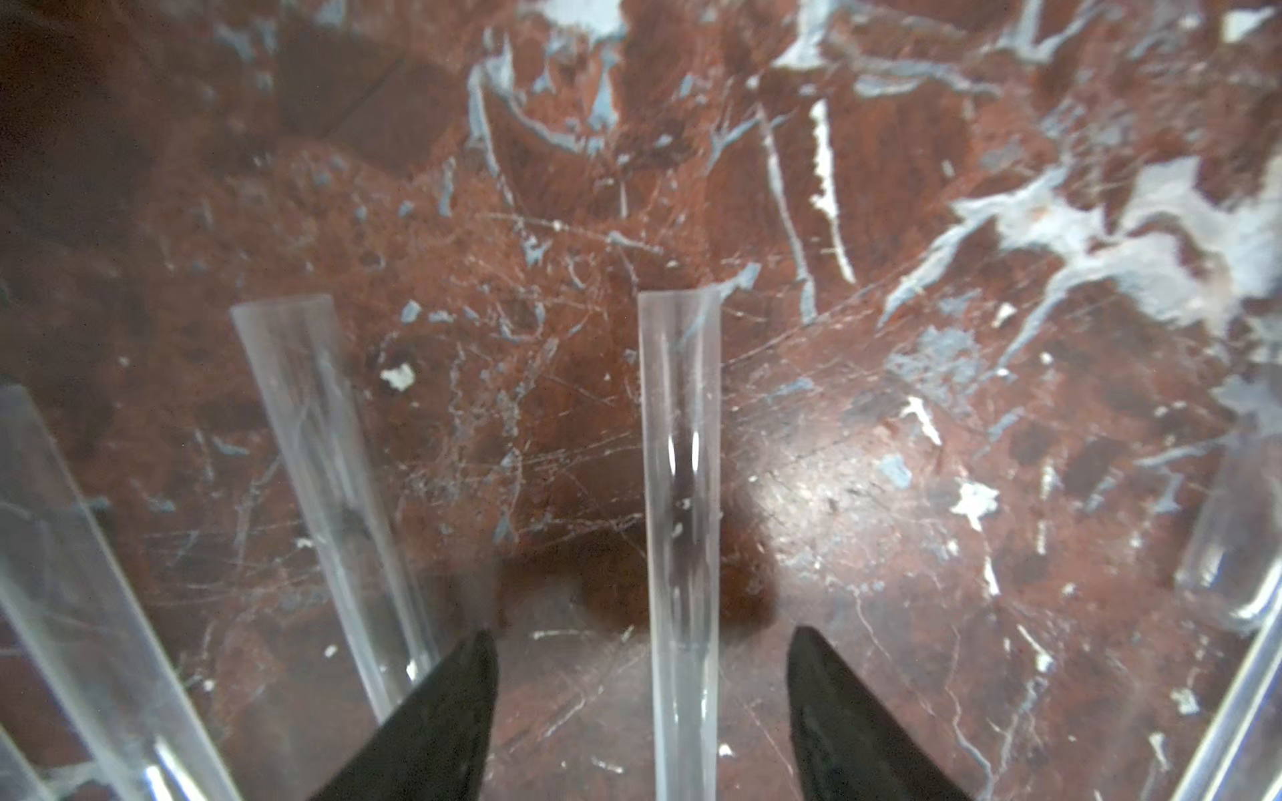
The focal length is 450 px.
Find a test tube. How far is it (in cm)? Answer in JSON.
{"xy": [678, 315], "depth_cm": 9.1}
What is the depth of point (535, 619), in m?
0.104
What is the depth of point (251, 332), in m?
0.089
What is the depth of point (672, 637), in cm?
10.5
